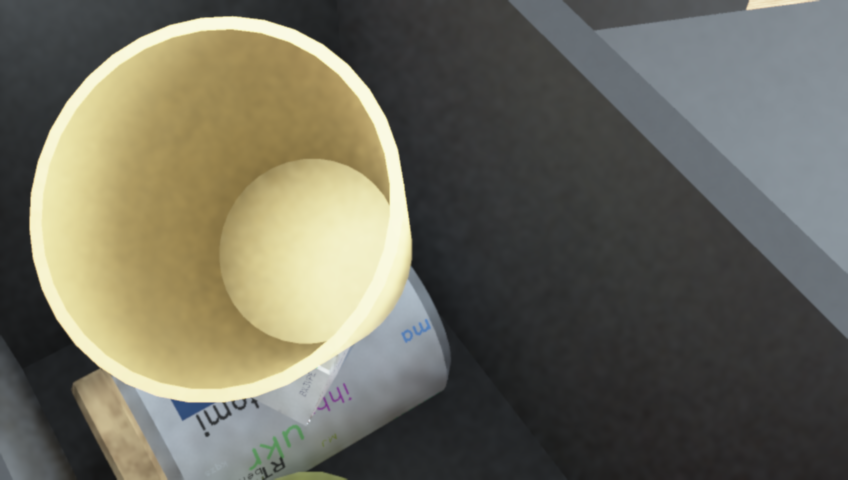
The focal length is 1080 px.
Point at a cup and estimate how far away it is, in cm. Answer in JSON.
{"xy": [220, 211], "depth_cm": 33.4}
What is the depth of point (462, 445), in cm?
46.7
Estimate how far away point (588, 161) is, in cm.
31.6
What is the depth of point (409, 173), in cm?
45.2
